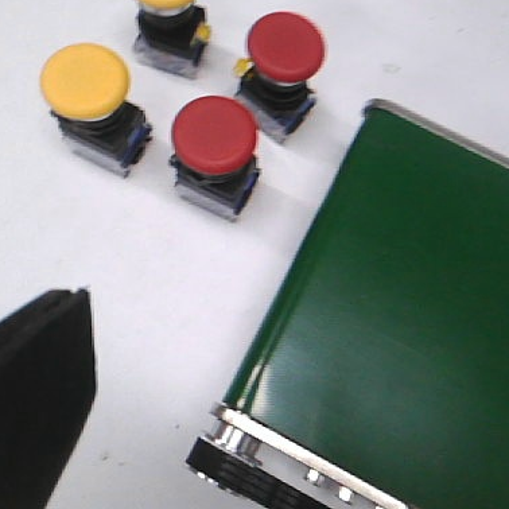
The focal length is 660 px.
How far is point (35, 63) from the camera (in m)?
0.378
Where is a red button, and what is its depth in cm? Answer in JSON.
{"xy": [214, 129], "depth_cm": 29.5}
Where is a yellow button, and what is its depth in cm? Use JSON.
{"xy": [85, 78], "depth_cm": 29.6}
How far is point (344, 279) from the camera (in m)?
0.281
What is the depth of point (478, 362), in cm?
27.5
